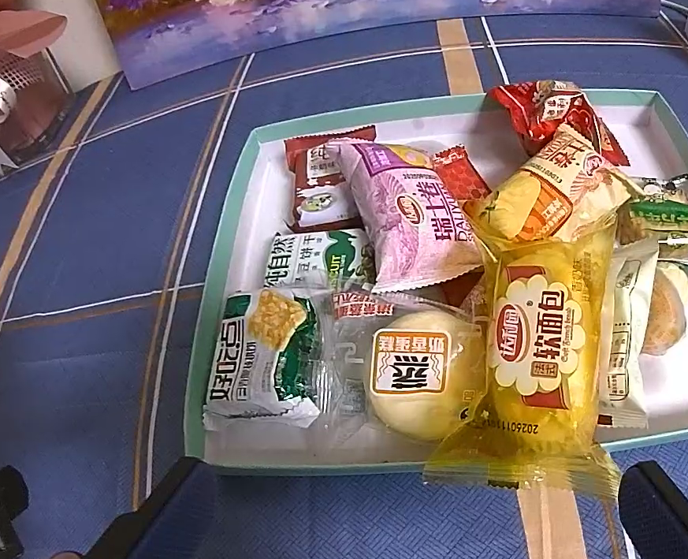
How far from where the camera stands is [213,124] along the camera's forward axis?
15.72 inches

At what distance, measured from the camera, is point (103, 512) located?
0.228 meters

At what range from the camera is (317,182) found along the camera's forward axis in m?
0.282

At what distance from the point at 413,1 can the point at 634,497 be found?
45.3 cm

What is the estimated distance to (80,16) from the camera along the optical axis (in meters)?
0.479

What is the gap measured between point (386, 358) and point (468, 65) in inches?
11.08

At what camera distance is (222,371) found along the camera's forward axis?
9.25 inches

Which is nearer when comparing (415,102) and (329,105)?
(415,102)

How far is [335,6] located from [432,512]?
43.6cm

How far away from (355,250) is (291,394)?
0.083 m

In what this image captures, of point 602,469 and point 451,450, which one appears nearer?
point 602,469

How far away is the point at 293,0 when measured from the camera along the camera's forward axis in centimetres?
41.7

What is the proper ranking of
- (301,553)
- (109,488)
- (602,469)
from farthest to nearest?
(109,488), (301,553), (602,469)

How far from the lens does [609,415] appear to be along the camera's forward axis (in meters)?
0.168

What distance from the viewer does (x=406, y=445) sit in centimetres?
20.6

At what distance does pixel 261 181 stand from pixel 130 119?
0.777 ft

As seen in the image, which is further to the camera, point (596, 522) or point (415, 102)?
point (415, 102)

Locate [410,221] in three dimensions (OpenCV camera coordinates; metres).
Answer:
(0.030, -0.027, 0.217)

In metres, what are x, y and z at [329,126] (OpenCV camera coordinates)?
(-0.012, -0.104, 0.319)

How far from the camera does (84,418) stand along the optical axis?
26.6 centimetres

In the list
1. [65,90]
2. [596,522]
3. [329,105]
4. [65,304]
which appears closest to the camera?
[596,522]

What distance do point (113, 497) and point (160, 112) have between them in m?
0.361

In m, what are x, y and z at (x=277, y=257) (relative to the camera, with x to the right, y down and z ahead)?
(-0.037, -0.012, 0.266)
